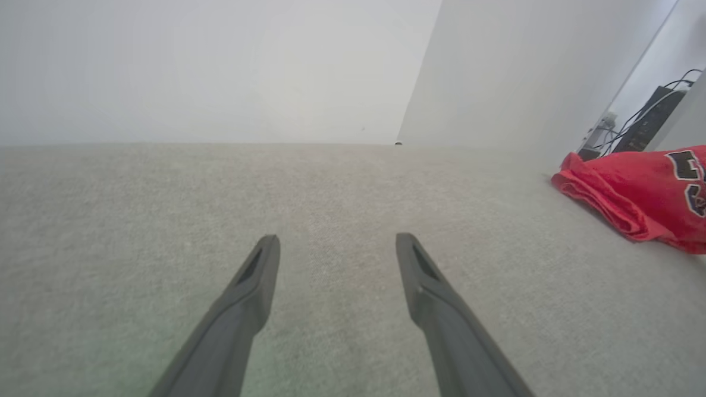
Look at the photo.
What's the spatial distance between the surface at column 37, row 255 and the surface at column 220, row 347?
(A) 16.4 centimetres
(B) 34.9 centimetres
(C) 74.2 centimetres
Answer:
(A)
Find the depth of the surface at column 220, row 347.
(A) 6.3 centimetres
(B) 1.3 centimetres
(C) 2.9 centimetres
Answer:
(A)
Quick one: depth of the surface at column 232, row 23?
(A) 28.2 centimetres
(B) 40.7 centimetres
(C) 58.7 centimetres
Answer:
(B)
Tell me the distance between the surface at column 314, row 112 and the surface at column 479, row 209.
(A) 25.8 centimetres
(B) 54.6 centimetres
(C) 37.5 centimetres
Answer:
(C)
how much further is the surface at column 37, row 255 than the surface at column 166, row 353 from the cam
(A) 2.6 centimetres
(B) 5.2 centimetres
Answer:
(A)
